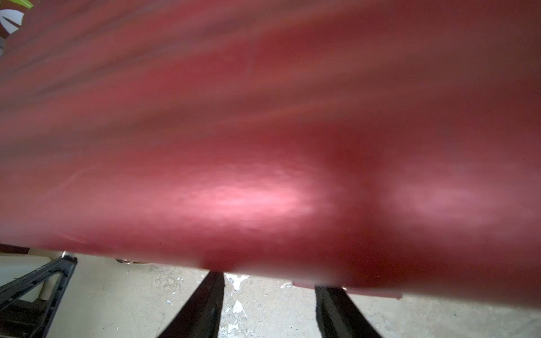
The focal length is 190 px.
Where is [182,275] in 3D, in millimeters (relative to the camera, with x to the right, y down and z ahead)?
(-139, 161, 306)

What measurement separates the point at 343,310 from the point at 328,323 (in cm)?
1.7

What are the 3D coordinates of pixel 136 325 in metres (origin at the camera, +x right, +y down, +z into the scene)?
(-0.211, 0.234, 0.303)

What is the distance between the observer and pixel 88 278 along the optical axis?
36.6 centimetres

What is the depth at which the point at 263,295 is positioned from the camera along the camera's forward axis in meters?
0.258

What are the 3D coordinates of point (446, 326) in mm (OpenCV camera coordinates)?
(183, 152, 194)

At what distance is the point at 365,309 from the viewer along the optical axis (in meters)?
0.219

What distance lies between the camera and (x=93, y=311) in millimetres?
337

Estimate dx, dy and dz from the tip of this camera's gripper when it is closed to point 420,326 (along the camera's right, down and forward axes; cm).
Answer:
(16.0, 10.5, 10.5)

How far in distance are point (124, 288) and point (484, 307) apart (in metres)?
0.496

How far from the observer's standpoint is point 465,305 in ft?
0.638

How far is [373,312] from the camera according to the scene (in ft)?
0.707

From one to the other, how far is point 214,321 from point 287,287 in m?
0.200

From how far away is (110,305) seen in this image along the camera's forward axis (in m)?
0.330

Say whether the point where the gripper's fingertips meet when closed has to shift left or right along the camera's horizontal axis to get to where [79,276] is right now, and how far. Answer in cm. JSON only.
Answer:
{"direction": "left", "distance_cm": 37.7}

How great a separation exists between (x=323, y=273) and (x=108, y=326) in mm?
448

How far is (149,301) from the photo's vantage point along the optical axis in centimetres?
30.9

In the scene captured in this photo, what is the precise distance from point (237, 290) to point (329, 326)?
230mm

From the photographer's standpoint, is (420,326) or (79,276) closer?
(420,326)

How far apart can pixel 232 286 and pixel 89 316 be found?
0.286 meters

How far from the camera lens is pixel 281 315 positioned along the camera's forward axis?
0.244 m
